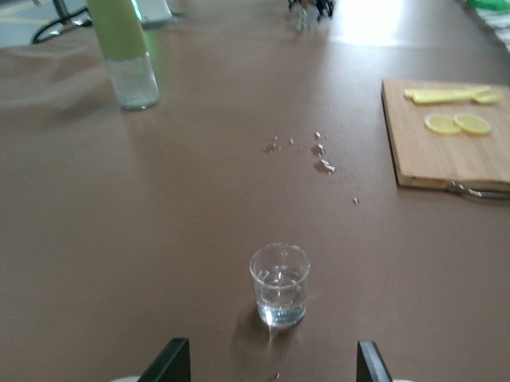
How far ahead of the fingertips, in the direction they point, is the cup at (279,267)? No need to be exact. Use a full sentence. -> The axial distance from the jaws to the cup at (279,267) is 199 mm.
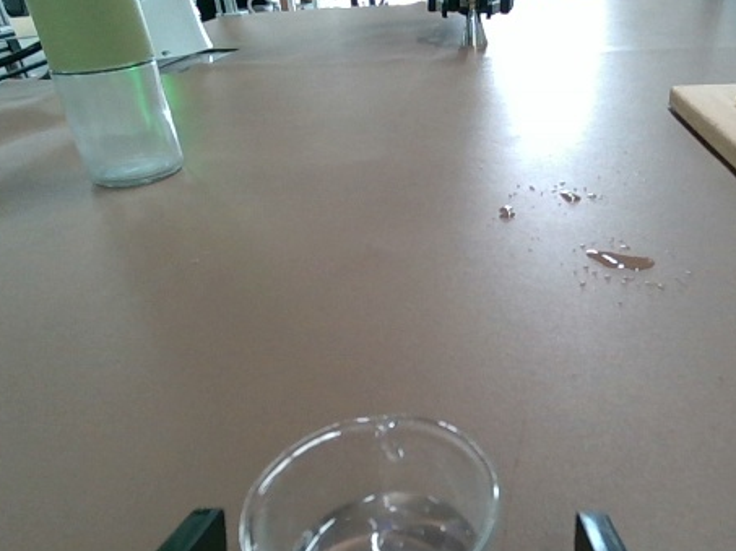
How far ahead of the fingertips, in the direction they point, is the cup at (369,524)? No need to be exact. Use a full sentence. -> The axial distance from the jaws to the cup at (369,524) is 19 mm.
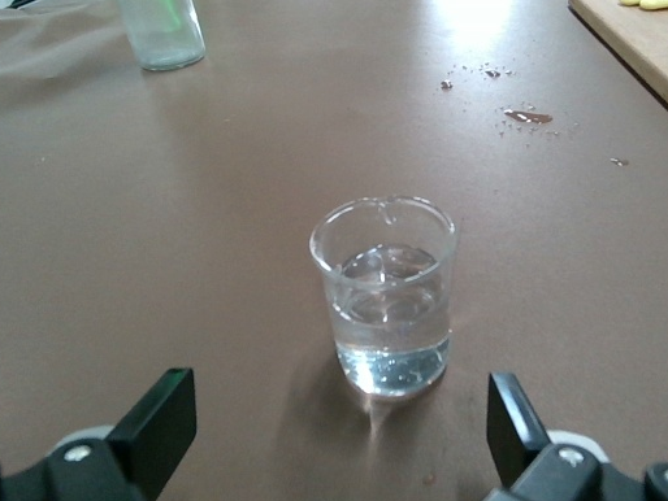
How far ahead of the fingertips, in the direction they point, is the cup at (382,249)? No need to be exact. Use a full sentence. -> The axial distance from the jaws to the cup at (382,249) is 47 mm.
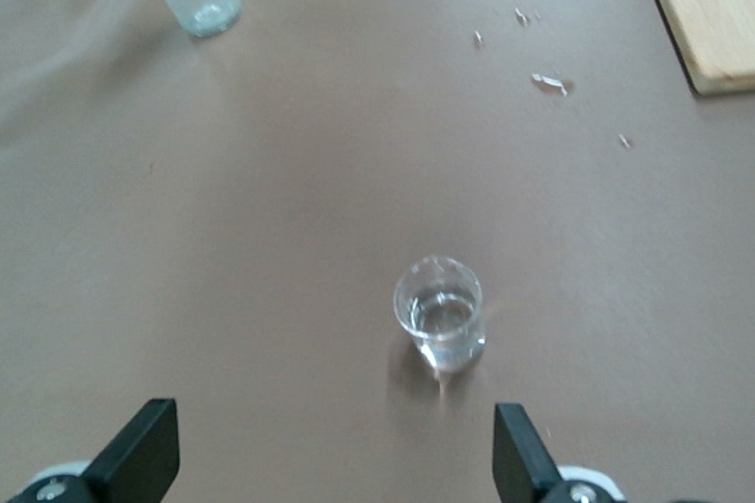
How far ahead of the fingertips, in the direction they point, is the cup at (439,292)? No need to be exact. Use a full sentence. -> The axial distance from the jaws to the cup at (439,292) is 195 mm.
